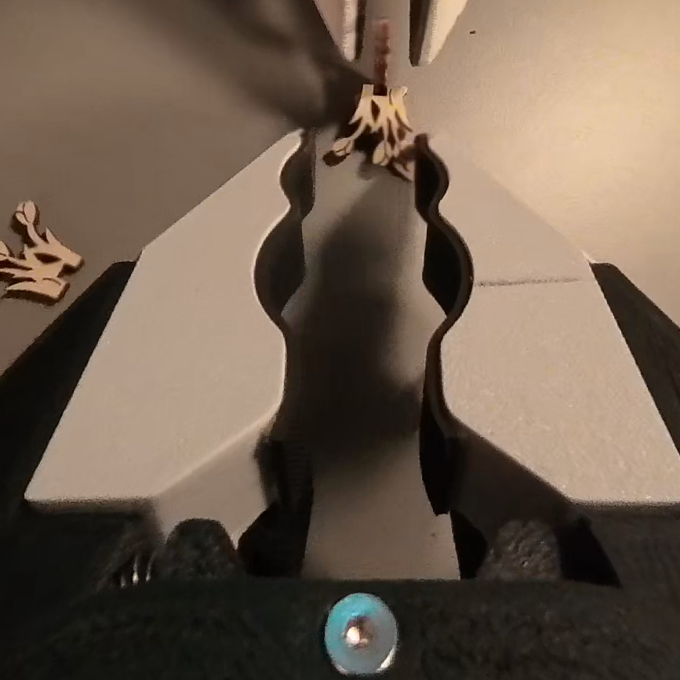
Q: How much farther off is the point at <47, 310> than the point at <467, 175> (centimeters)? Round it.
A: 3
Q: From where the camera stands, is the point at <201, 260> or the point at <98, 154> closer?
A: point at <201, 260>
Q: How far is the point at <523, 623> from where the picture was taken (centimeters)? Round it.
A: 6
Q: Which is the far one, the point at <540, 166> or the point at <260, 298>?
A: point at <540, 166>
